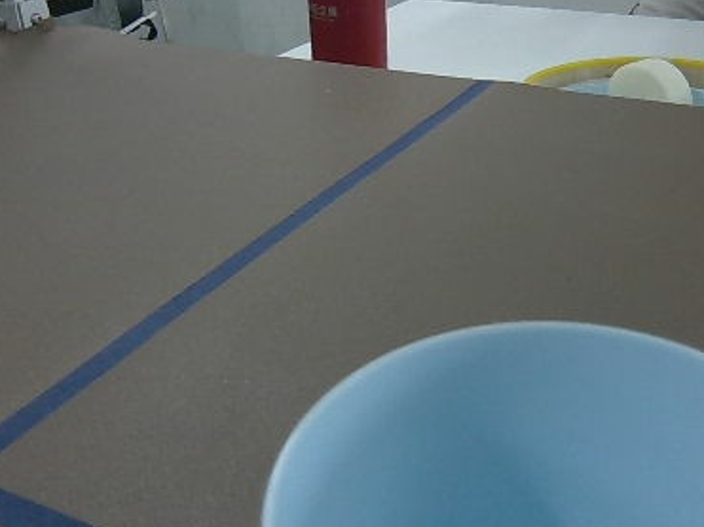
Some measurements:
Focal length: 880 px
1. What's the length of the vector from the spot at x=463, y=160 to the spot at x=116, y=308?
(A) 42 cm
(B) 19 cm
(B) 19 cm
2. Camera-to-spot at x=116, y=308 range?
(A) 33 cm
(B) 17 cm
(A) 33 cm
3. From where this photo was taken, how far away is the spot at x=198, y=218?
(A) 6 cm
(B) 21 cm
(C) 40 cm
(D) 11 cm
(C) 40 cm
